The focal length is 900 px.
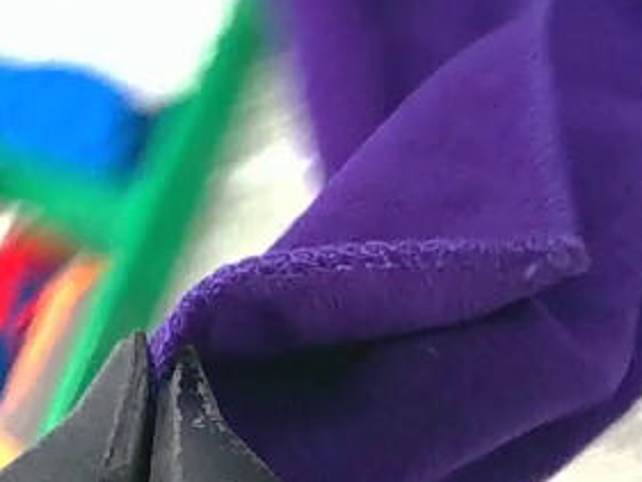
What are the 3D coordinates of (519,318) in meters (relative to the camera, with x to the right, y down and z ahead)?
(0.039, 0.016, 0.185)

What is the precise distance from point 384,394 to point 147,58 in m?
0.378

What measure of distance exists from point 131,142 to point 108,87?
1.45 inches

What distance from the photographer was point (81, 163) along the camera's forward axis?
526 millimetres

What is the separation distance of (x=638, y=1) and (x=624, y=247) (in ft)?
0.377

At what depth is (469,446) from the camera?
0.172 metres

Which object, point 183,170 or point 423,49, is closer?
point 423,49

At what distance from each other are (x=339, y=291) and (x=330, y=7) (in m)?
0.107

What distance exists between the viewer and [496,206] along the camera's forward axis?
19.0cm

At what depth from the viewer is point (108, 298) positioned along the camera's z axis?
0.486m

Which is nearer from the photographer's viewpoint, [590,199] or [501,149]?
[501,149]

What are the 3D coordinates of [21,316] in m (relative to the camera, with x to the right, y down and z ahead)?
(-0.180, 0.045, 0.521)

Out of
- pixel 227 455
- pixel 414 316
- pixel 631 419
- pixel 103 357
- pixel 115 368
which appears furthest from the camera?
pixel 103 357

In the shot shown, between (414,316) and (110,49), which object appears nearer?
(414,316)

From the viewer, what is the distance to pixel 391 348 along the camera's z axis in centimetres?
17.1

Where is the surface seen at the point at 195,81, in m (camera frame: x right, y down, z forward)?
(-0.072, -0.090, 0.504)

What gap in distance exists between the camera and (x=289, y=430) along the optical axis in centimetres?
15.7

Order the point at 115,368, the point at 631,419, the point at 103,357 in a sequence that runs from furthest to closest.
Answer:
the point at 103,357 > the point at 631,419 > the point at 115,368

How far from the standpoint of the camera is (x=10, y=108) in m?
0.567

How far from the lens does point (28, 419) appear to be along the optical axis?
0.477 meters

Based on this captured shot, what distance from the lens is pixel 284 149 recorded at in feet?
1.732

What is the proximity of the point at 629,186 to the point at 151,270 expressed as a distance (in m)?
0.325

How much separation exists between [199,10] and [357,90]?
0.290m
